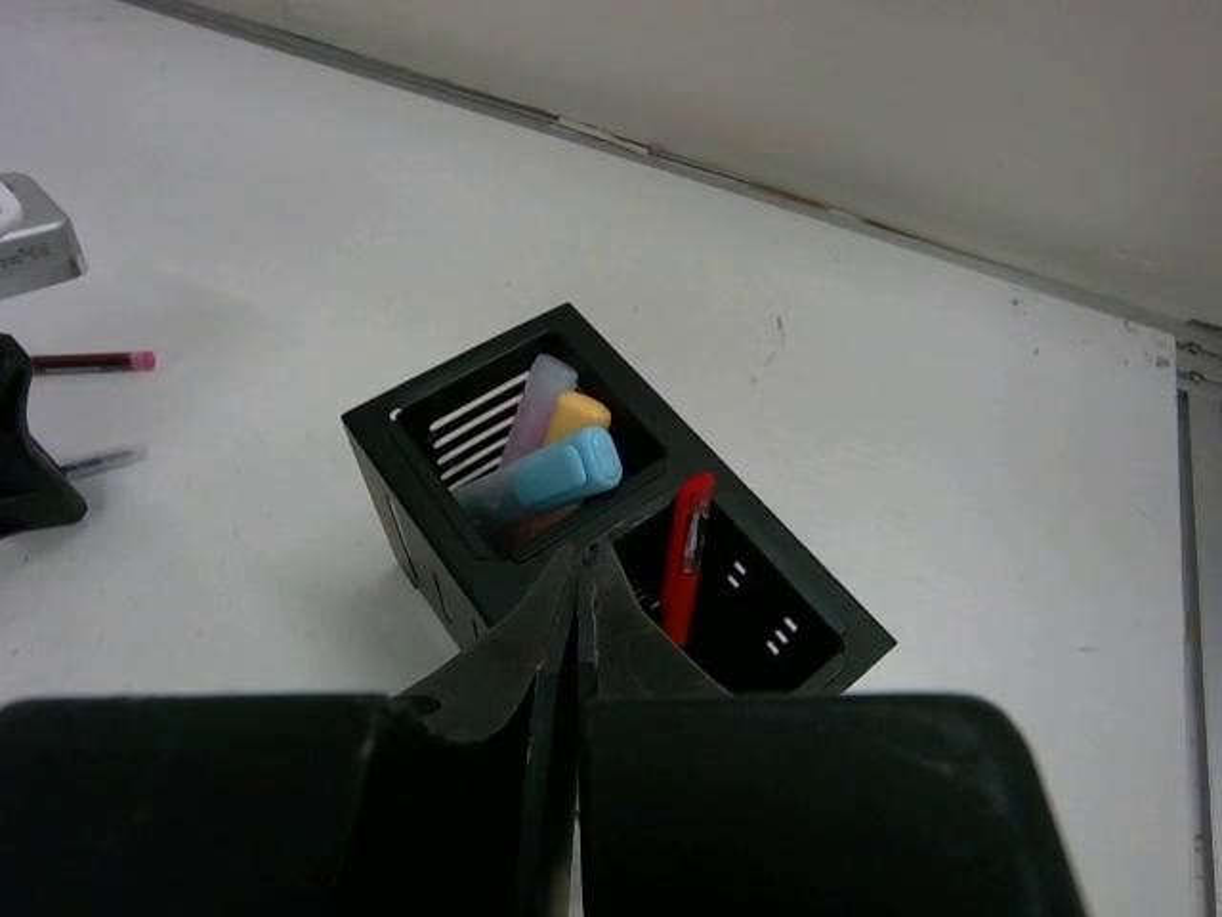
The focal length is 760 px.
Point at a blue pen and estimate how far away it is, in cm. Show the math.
Location: (575, 469)
Opposite edges: (528, 456), (551, 508)
Span in pixels = √((551 − 528)² + (508 − 456)²) = 57 px
True span ≈ 2.1 cm
Depth = focal length × true span / span in pixels = 760 × 2.1 / 57 = 28.0 cm
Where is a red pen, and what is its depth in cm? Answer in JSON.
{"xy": [694, 501], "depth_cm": 26.8}
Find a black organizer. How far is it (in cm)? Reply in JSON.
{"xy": [778, 625], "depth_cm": 27.7}
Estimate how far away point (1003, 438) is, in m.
0.464
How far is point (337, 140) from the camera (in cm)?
57.2
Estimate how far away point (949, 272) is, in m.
0.541
